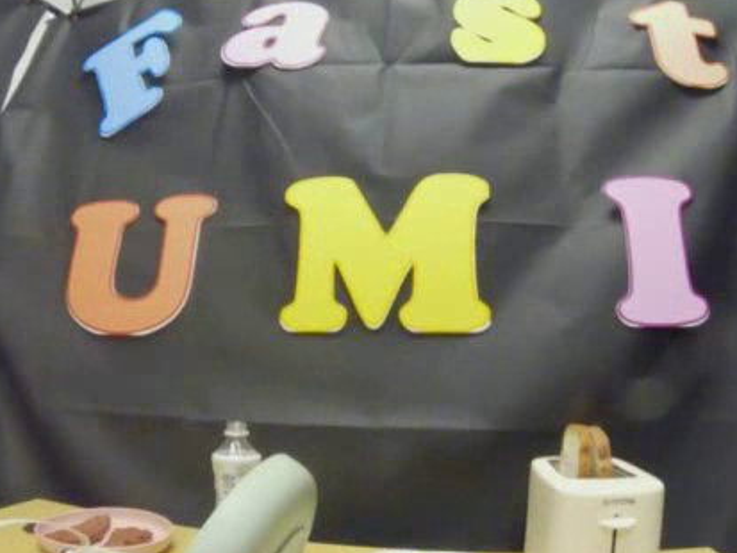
Relative to the camera, the spot at column 702, row 182 sits at a depth of 0.93 metres.
Between the white toaster at column 593, row 530 and the small bottle at column 234, row 455, the nearer to the camera turns out to be the white toaster.
The camera is separated from the spot at column 443, row 222 by 0.98 metres.
